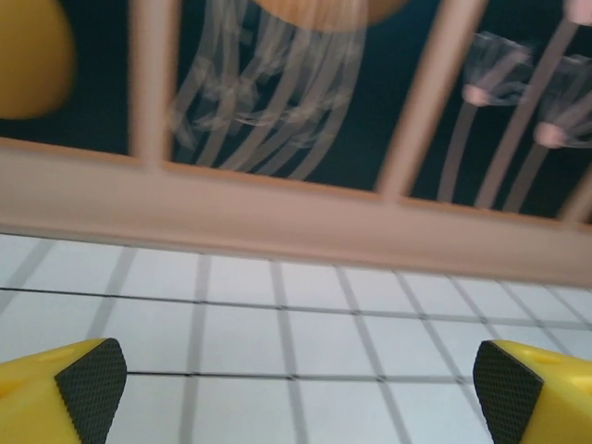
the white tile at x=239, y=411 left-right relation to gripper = Left.
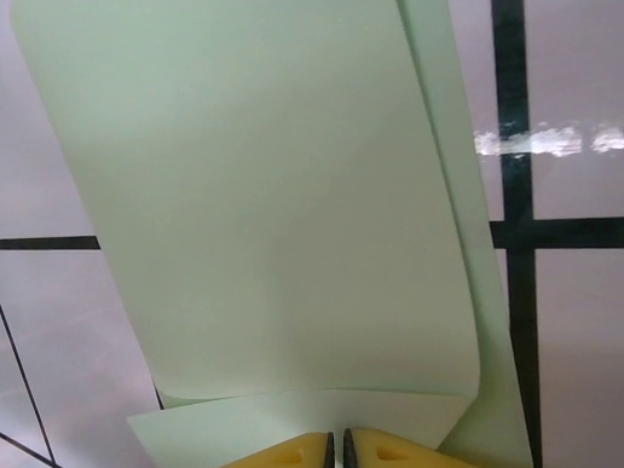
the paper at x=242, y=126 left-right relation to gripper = Left.
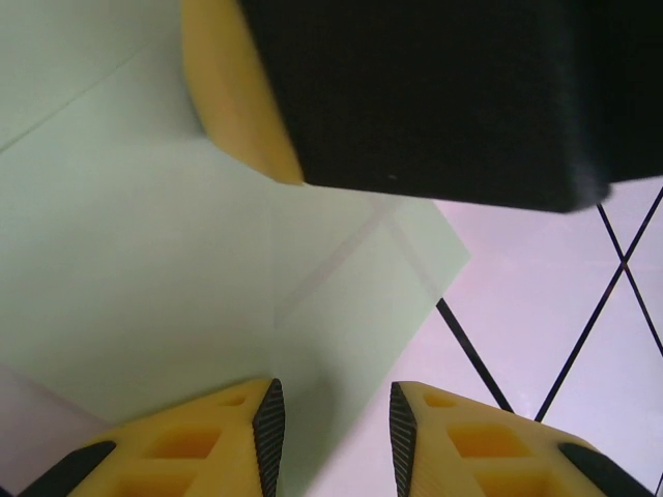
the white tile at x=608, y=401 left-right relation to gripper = Right.
